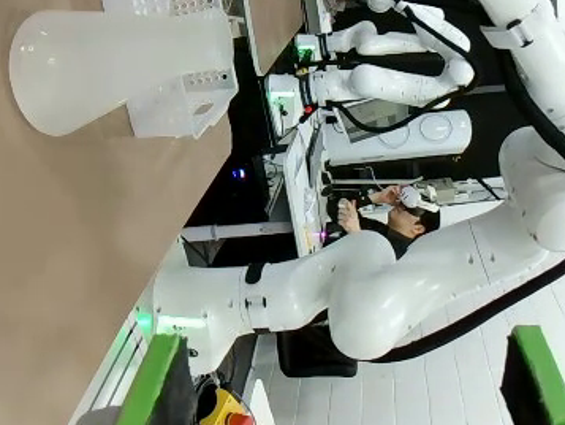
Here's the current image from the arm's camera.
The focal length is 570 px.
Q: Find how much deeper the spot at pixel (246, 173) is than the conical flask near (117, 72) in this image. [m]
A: Just about 2.34 m.
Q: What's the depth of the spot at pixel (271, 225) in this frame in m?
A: 2.11 m from the camera.
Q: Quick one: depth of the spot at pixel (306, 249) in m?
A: The spot at pixel (306, 249) sits about 2.14 m away.
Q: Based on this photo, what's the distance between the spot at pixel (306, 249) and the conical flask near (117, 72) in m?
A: It's about 1.76 m.
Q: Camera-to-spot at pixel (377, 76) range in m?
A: Approximately 1.93 m.
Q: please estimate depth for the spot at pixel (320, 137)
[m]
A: 2.63 m or so.
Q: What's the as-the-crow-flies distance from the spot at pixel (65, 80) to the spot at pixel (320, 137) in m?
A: My estimate is 2.26 m.
